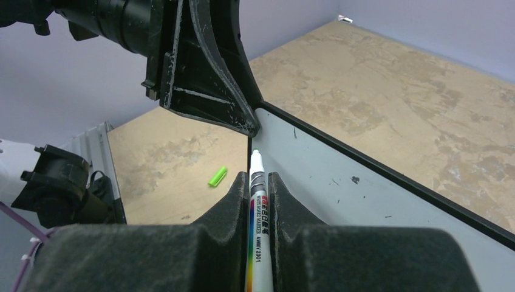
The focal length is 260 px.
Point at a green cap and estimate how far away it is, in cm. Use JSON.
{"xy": [218, 176], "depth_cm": 45.7}
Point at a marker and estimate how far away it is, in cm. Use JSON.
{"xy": [258, 280], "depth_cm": 8.1}
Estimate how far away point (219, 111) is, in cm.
22.6
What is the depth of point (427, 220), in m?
0.152
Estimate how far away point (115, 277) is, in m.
0.030
